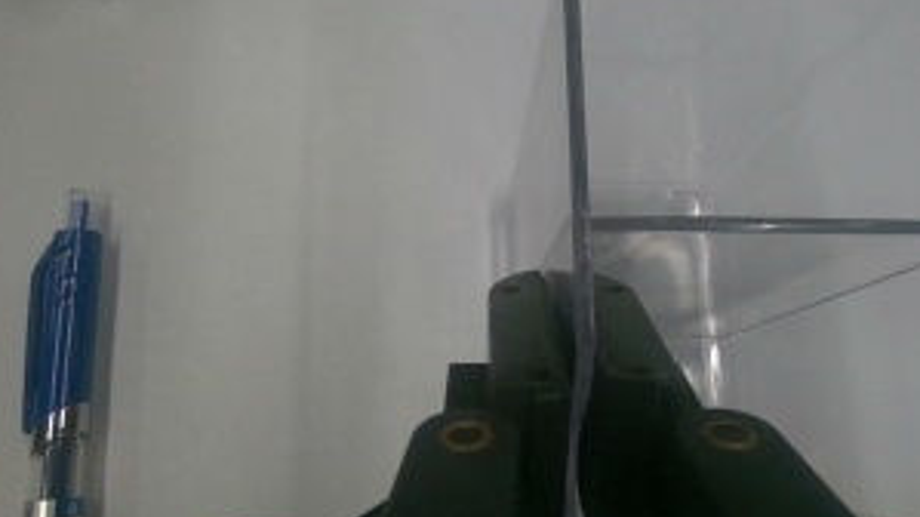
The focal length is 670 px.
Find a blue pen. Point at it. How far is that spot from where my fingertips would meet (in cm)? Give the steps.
Where the fingertips would meet: at (535, 322), depth ~ 11.2 cm
Blue pen: at (63, 281), depth ~ 16.4 cm
Ahead = object depth - fingertip depth = 16.4 - 11.2 = 5.2 cm
Right of the fingertips ~ -11.2 cm
Down from the fingertips ~ -0.7 cm
Distance = sqrt(ahead**2 + right**2 + down**2) = sqrt(5.2**2 + (-11.2)**2 + (-0.7)**2) = 12.4 cm
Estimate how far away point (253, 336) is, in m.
0.175
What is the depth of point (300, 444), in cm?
17.0
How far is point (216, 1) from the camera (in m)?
0.196
